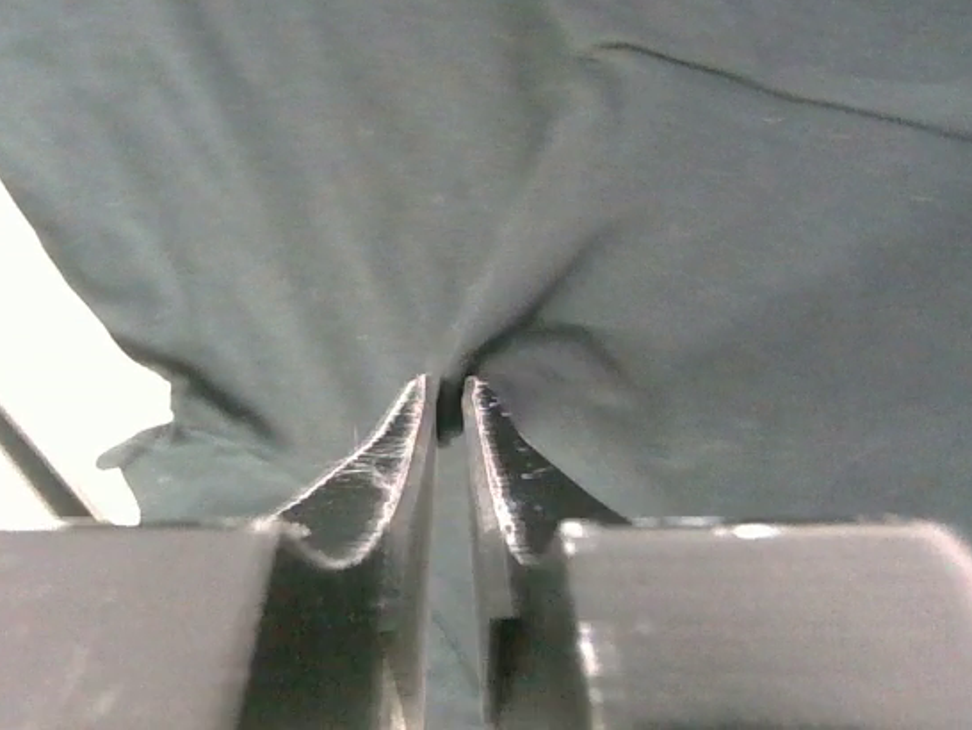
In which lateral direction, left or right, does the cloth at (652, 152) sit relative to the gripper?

right

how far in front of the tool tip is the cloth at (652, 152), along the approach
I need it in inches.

about 2.9 in

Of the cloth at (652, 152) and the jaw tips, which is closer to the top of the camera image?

the cloth at (652, 152)

